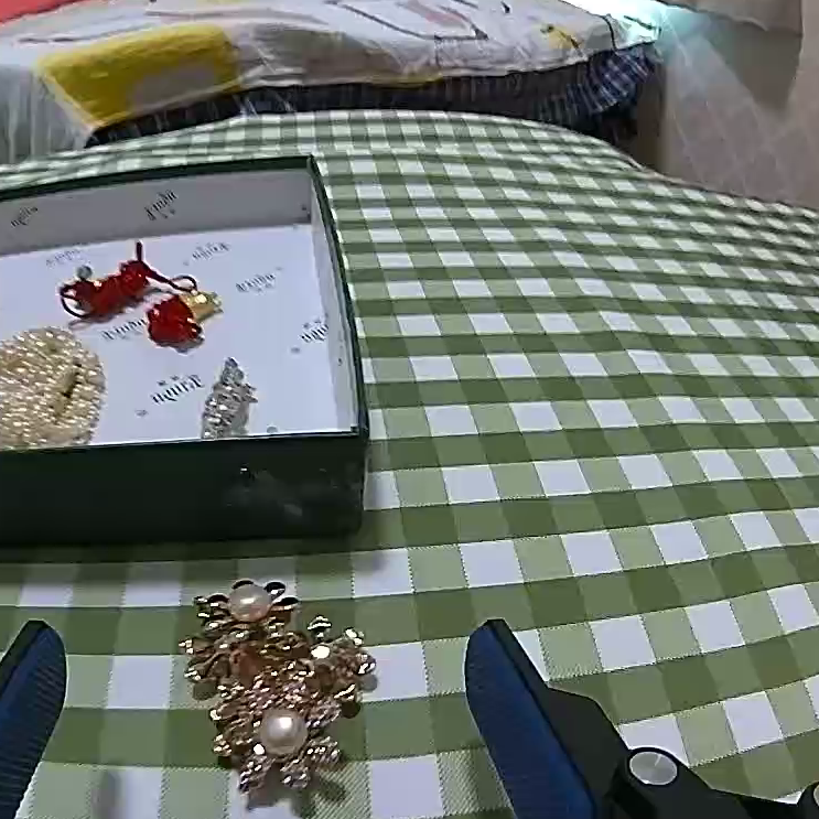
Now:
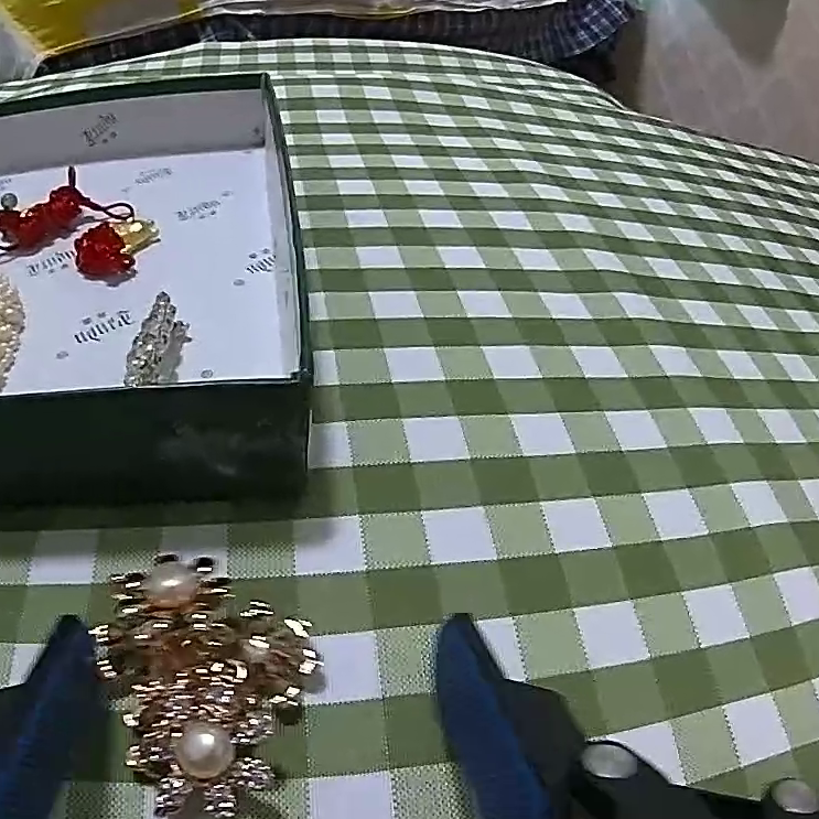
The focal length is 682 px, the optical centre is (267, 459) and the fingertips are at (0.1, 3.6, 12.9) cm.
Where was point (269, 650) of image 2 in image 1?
[332, 655]
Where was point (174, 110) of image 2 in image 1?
[228, 189]
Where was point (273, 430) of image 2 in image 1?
[331, 478]
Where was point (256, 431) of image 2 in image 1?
[316, 478]
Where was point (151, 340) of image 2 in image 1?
[223, 400]
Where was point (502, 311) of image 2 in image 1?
[527, 371]
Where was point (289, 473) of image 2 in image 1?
[344, 515]
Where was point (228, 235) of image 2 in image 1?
[284, 306]
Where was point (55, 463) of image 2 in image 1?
[146, 504]
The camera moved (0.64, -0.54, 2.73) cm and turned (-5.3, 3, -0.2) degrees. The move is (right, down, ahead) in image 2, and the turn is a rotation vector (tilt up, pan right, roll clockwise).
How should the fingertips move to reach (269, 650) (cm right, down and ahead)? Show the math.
In image 1: (332, 655)
Lens distortion: small
Without the rotation = (332, 655) rotated by (5.3, -3, 0.2) degrees = (295, 588)
Parallax in y = 588 − 650 = -62 px
Pixels from centre = 588 − 459 = 129 px
Depth = (focal length × move down − pixels from centre × move ahead) / parallax = (682 × (-0.54) − 129 × 2.73) / (-62) = (-368.28 − 352.17) / (-62) = -720.45 / (-62) = 11.6 cm
Right of the camera = (x − centre x) × depth / focal length = (269 − 267) × 11.6 / 682 = 0.0 cm
Down from the camera = (y − centre y) × depth / focal length = (650 − 459) × 11.6 / 682 = 3.2 cm
Offset = (right, down, depth) − fingertips = (0.0, 3.2, 11.6) − (0.1, 3.6, 12.9) = (-0.1, -0.4, -1.3) cm
Between the fingers? yes
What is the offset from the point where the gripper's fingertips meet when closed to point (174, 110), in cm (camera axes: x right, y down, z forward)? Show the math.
In image 1: (228, 189)
Lens distortion: too large to triangulate
Depth ≈ 27.5 cm
Right of the camera ≈ -4.2 cm
Down from the camera ≈ -15.7 cm
Offset = (right, down, depth) − fingertips = (-4.2, -15.7, 27.5) − (0.1, 3.6, 12.9) = (-4.3, -19.3, 14.6) cm
Between the fingers? no
